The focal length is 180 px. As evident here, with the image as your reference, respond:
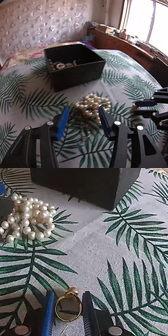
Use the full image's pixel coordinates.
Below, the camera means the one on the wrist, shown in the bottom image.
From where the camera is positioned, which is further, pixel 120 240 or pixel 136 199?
pixel 136 199

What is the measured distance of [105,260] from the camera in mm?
158

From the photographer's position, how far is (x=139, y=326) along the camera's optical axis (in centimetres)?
12.1

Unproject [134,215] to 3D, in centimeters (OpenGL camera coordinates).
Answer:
(6.2, 4.3, -20.5)

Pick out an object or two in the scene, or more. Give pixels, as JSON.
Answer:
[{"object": "gold ring", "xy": [68, 306]}]

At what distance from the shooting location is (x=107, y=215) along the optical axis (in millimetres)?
200

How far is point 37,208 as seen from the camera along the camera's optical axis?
0.575 feet

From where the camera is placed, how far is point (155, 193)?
0.248 metres

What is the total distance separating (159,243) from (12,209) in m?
0.155

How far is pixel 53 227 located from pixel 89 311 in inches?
3.91

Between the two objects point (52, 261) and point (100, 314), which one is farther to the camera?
point (52, 261)

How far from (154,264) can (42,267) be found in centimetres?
10.4

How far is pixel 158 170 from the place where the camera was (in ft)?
3.532

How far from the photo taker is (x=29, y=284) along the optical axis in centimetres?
13.5

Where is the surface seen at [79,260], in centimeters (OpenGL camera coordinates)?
(-0.4, -0.7, -15.6)

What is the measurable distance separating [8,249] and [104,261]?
0.090m

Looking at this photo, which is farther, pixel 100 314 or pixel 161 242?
pixel 161 242

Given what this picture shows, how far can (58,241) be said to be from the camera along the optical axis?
0.167 metres
